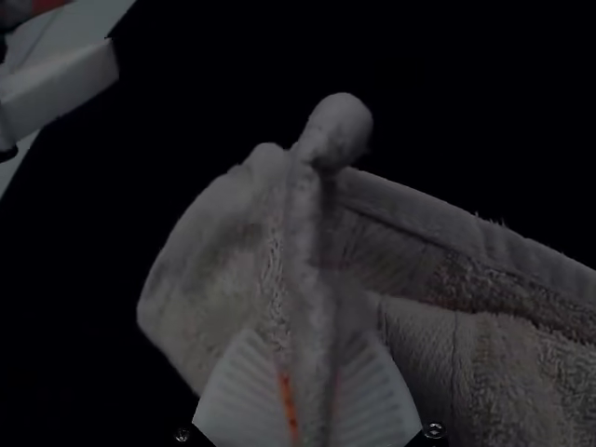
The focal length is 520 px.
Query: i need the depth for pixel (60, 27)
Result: I'd say 19.1in.
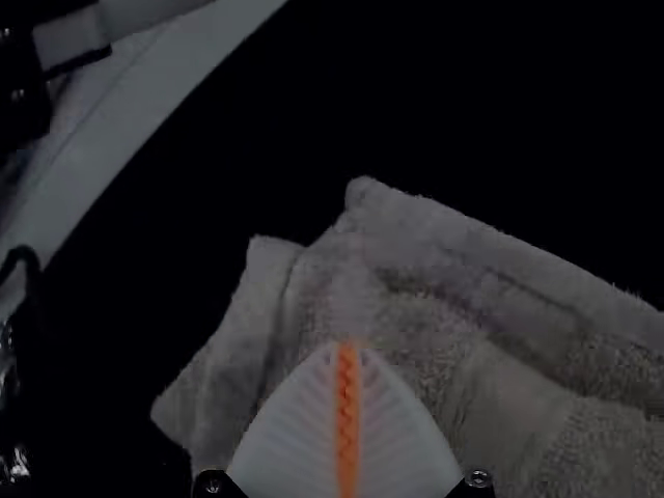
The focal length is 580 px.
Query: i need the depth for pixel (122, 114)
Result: I'd say 19.2in.
